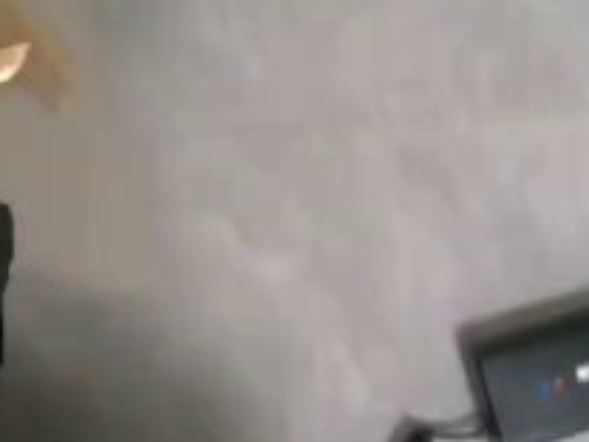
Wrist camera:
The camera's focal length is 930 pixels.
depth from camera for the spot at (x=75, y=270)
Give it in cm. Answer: Roughly 79.5 cm.
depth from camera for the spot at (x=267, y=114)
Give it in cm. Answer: Roughly 81.2 cm.
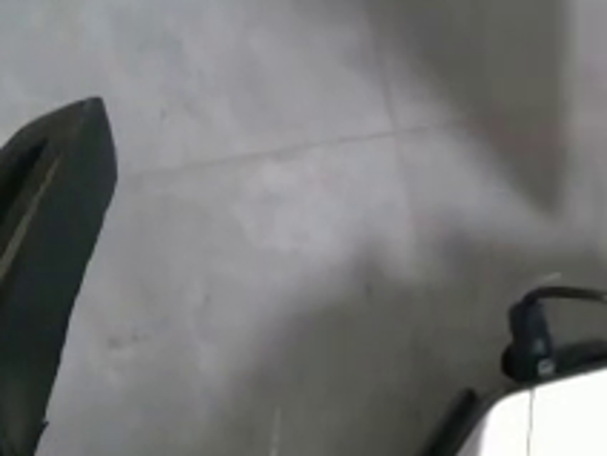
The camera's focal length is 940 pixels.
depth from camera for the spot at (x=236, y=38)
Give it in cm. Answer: Roughly 79.0 cm.
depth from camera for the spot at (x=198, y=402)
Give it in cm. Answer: Roughly 75.3 cm.
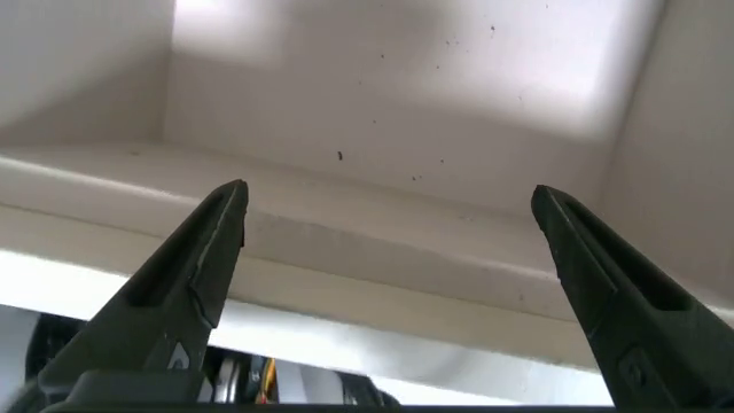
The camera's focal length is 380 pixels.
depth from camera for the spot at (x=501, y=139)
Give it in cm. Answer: Roughly 25.8 cm.
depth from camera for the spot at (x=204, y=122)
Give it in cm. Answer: Roughly 26.3 cm.
